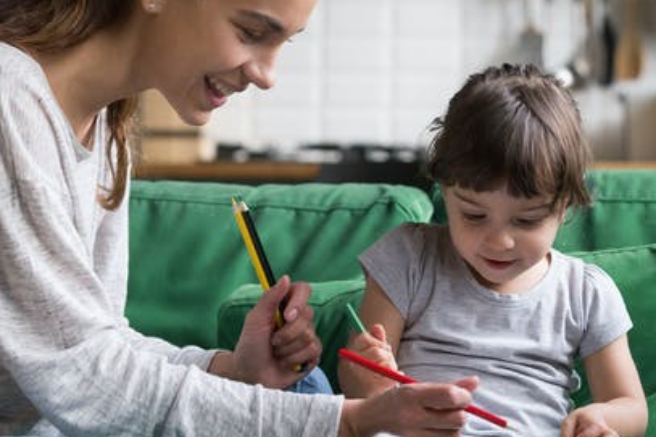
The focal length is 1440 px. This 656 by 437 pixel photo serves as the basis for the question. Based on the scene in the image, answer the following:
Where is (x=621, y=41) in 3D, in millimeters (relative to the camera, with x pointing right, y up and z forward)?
(955, 577, 4691)

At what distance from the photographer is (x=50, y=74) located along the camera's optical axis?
1.52 m

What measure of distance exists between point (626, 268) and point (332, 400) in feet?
2.21

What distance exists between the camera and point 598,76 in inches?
185

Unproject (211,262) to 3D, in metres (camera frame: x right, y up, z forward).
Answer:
(-0.17, -0.06, 2.10)

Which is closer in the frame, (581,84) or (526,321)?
(526,321)

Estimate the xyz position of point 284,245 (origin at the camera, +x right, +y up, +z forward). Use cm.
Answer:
(-6, -4, 210)

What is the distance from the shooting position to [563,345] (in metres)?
1.77

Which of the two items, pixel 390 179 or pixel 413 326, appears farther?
pixel 390 179

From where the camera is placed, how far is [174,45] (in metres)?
1.53

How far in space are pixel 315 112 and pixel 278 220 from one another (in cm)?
274

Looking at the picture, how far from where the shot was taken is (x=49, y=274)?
1.37 meters

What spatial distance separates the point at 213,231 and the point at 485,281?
0.47 meters

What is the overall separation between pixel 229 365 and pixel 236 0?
43cm

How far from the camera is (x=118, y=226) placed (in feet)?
5.70

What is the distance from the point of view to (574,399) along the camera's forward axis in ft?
6.12

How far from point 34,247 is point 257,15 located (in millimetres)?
349

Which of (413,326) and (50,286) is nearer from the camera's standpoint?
(50,286)

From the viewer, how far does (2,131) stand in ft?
4.56

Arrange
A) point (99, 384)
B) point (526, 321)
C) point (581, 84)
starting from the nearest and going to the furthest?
point (99, 384)
point (526, 321)
point (581, 84)

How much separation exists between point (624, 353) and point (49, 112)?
0.78m

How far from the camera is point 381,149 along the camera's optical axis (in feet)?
14.1

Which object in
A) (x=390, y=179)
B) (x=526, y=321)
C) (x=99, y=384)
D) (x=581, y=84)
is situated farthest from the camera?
(x=581, y=84)
